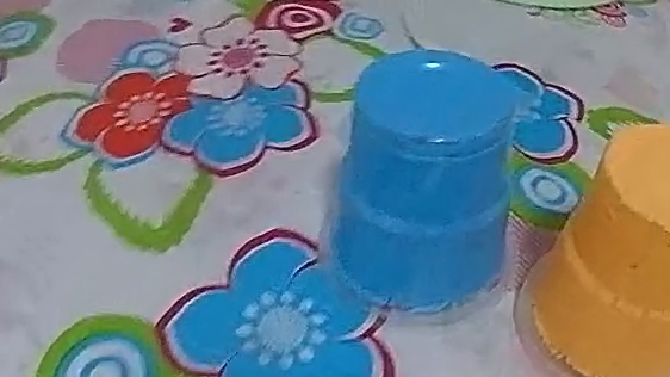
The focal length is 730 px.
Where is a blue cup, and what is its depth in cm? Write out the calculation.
Position in the image: (420, 217)
Edges: (409, 310), (439, 52)
Apparent size = √((439 − 409)² + (310 − 52)²) = 260 px
True size ≈ 9.2 cm
Depth = focal length × true size ÷ apparent size = 730 × 9.2 ÷ 260 = 25.8 cm
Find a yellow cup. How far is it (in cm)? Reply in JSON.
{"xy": [625, 298], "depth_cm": 22.4}
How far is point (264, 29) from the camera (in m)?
0.408
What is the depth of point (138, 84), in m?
0.354
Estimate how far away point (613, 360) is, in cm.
23.9
